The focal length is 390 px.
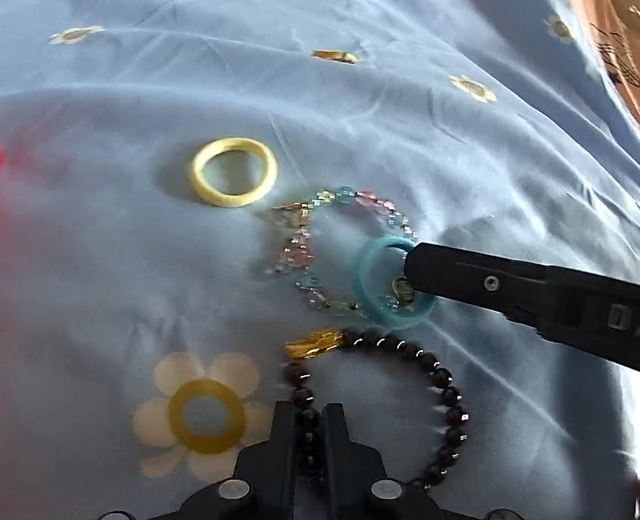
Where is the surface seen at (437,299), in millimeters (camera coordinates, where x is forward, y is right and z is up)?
(152, 48, -15)

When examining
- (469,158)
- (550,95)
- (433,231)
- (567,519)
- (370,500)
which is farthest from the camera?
(550,95)

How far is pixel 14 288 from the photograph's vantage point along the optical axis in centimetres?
11.8

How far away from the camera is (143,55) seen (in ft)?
0.69

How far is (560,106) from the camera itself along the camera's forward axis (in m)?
0.39

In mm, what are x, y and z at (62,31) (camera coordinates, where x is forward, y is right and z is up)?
(230, -208, 202)

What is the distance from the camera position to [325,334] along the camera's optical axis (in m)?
0.13

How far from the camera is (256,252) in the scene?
15.0 centimetres

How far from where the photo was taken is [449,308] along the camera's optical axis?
0.499ft

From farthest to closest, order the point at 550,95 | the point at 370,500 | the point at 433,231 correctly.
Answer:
the point at 550,95 → the point at 433,231 → the point at 370,500

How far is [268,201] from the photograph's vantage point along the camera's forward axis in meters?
0.16

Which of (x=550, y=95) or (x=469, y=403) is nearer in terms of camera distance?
(x=469, y=403)

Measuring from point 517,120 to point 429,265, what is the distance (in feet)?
0.64

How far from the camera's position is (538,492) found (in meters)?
0.11

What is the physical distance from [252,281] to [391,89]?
163mm

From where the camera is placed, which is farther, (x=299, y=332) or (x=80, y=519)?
(x=299, y=332)

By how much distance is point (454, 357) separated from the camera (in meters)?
0.14

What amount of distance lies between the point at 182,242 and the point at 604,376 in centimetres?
19.3

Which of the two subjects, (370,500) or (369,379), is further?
(369,379)

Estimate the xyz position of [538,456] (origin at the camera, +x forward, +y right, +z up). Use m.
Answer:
(0.116, 0.084, -0.070)

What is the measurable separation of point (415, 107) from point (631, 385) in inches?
7.86

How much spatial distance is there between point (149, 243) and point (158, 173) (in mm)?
39

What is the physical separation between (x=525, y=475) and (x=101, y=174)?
0.708 feet
